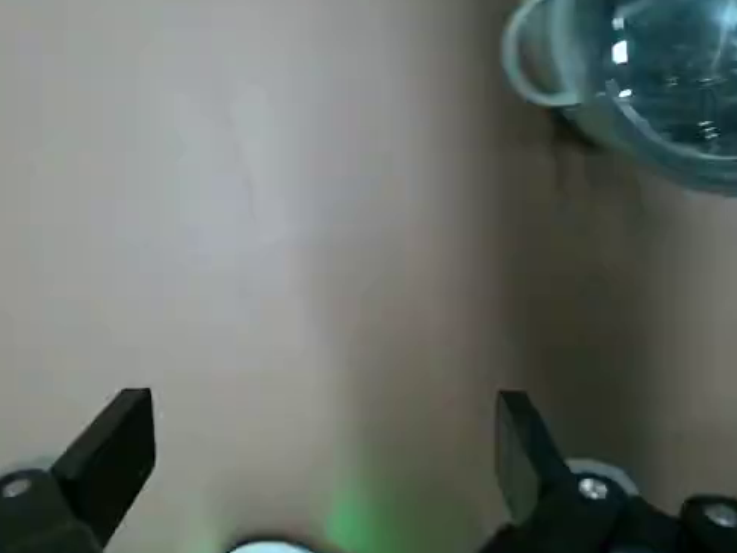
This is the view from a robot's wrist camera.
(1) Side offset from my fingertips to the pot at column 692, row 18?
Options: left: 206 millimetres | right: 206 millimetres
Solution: right: 206 millimetres
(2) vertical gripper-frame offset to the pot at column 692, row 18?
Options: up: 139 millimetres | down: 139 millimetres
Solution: up: 139 millimetres
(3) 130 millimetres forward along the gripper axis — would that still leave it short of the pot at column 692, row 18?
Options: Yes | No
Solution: Yes
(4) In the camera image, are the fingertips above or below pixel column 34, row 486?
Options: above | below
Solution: above
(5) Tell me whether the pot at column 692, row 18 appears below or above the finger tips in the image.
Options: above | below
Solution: above
